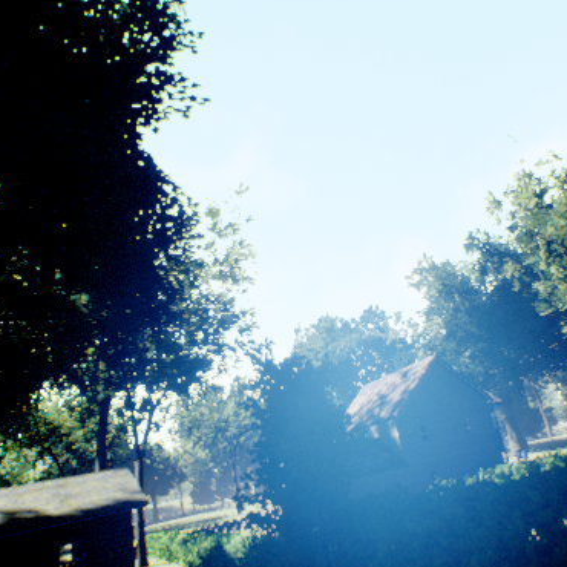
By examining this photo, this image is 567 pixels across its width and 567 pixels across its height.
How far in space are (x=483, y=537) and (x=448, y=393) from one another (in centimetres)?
3034

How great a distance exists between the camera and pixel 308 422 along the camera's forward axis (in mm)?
15107

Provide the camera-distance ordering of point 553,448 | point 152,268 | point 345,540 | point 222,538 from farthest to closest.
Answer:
point 553,448
point 222,538
point 152,268
point 345,540

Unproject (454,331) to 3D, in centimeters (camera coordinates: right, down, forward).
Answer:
(2559, 716, 7019)

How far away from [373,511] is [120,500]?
48.6 ft

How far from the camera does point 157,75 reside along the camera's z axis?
12.0m

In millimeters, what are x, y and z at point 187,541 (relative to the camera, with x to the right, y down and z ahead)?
(-6264, 17186, 32797)

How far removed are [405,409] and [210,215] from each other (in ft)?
66.7

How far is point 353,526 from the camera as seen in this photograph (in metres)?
15.0

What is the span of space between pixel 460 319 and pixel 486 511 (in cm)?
6822

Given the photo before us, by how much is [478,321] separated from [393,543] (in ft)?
221

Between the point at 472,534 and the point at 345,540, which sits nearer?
the point at 472,534

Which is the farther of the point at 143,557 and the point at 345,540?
the point at 143,557

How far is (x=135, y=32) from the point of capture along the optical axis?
15797 millimetres

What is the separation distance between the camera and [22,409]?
2645 cm

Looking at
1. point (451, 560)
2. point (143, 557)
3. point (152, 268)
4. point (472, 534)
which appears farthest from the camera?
point (143, 557)

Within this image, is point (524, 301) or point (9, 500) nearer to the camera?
point (9, 500)

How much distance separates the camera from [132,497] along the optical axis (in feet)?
80.5

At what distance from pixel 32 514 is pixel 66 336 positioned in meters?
8.10

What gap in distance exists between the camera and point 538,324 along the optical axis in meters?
72.5

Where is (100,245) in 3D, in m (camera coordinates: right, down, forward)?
(-6.36, -1.27, 18.82)

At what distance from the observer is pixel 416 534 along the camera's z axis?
41.8 feet

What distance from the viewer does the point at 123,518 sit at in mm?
24087
